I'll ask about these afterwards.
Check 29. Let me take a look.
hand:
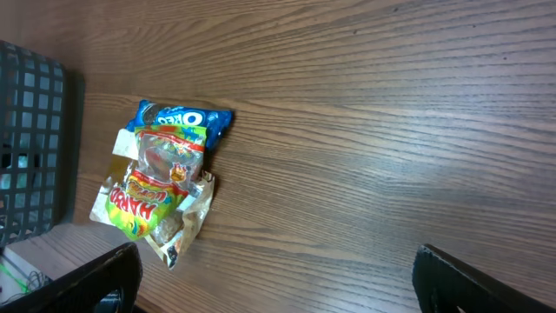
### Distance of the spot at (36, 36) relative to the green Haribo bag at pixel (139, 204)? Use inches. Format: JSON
{"estimate_in": 26.4}

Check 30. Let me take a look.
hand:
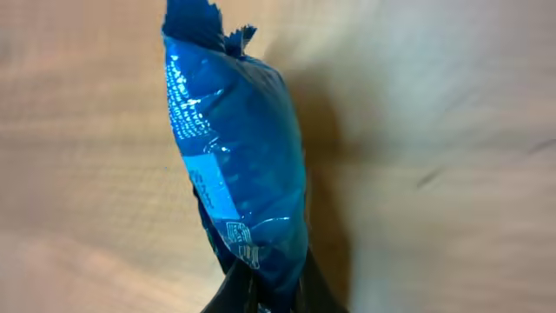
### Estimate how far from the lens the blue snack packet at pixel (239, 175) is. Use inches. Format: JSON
{"estimate_in": 2.6}

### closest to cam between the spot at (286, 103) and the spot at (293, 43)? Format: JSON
{"estimate": "spot at (286, 103)"}

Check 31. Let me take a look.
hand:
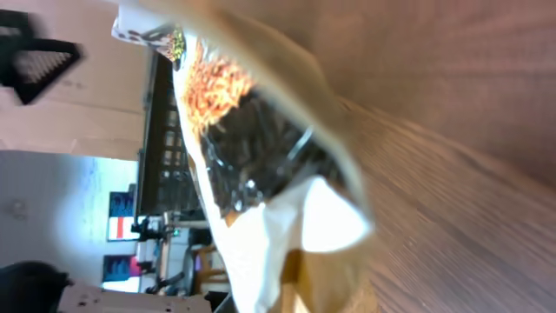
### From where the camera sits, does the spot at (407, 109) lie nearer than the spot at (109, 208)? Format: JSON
{"estimate": true}

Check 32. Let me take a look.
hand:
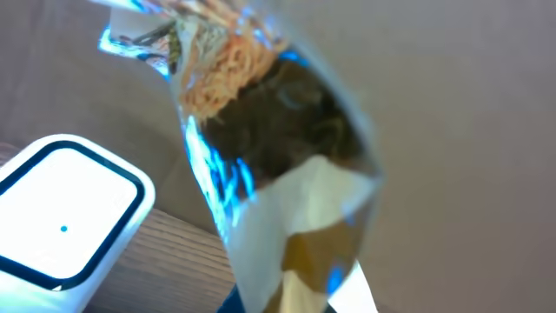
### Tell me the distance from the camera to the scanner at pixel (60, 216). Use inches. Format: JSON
{"estimate_in": 6.9}

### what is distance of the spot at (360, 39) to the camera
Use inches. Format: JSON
{"estimate_in": 9.2}

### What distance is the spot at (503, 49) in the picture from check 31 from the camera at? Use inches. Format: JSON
{"estimate_in": 9.6}

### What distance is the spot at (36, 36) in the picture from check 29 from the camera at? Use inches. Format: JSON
{"estimate_in": 27.9}

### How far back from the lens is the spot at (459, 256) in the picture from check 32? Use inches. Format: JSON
{"estimate_in": 15.8}

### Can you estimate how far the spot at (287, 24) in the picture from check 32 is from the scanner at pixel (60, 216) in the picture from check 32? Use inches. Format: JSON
{"estimate_in": 8.3}

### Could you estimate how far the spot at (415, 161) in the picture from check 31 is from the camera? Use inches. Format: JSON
{"estimate_in": 12.2}

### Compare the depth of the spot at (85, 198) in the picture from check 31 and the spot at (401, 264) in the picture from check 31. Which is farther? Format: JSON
{"estimate": "spot at (85, 198) in the picture from check 31"}

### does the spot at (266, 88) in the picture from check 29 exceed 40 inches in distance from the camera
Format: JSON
{"estimate": false}

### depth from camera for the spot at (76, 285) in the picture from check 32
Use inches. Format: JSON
{"estimate_in": 6.4}

